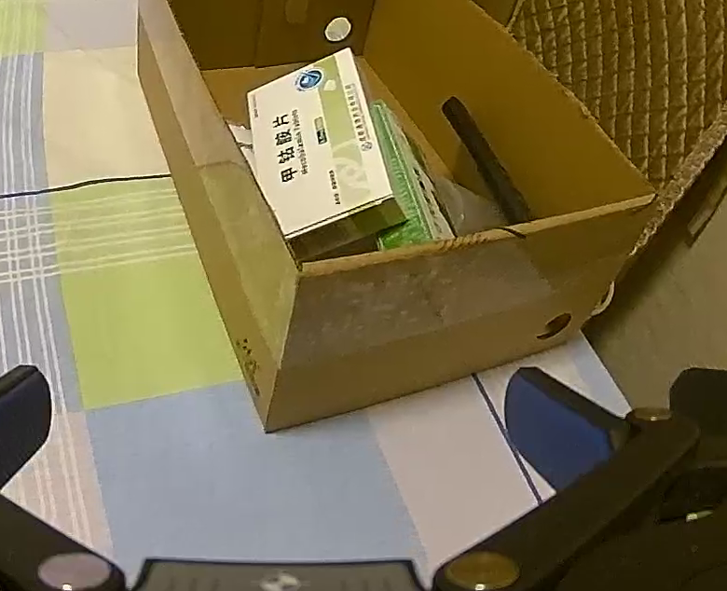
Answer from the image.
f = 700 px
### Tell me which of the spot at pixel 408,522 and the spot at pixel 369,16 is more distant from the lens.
spot at pixel 369,16

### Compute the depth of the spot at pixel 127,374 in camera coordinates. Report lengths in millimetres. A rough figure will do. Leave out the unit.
364

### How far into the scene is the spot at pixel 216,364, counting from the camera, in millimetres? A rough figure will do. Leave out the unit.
382

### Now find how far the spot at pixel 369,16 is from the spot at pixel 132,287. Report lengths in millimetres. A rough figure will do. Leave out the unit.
331

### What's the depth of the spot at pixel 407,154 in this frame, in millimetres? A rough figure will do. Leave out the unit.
388

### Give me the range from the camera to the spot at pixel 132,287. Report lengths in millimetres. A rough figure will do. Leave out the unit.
402

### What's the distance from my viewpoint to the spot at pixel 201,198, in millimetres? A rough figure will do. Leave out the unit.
382

